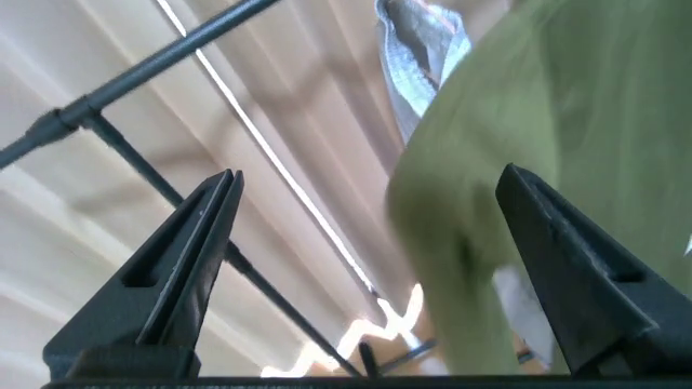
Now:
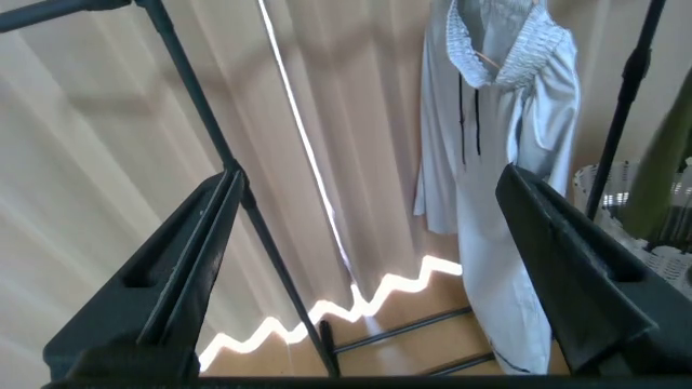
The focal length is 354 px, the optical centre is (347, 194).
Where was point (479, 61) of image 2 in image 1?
[428, 83]
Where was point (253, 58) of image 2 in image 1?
[220, 124]
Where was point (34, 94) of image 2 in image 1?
[38, 206]
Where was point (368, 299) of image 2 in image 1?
[401, 314]
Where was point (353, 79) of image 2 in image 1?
[324, 115]
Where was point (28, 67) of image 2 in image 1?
[26, 185]
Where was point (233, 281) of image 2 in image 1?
[265, 323]
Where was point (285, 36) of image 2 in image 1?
[243, 98]
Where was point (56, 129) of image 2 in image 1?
[65, 229]
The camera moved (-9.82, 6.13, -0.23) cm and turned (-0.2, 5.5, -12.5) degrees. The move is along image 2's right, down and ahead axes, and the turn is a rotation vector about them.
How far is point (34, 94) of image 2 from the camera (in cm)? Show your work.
Same point in image 1: (38, 206)
Lens distortion: too large to triangulate
Depth ≈ 61.7 cm
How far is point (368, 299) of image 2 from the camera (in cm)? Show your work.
Same point in image 1: (401, 314)
Lens distortion: small
With the camera's turn undone = (401, 314) rotated by (0.2, -5.5, 12.5) degrees = (340, 317)
Parallax in x = 340 - 368 = -28 px
Pixels from centre = 340 - 347 = -7 px
Depth = (focal length · move right - pixels from centre · move ahead) / parallax = (354 · (-9.82) - (-7) · (-0.23)) / (-28) = (-3476.28 - 1.61) / (-28) = -3477.89 / (-28) = 124.2 cm
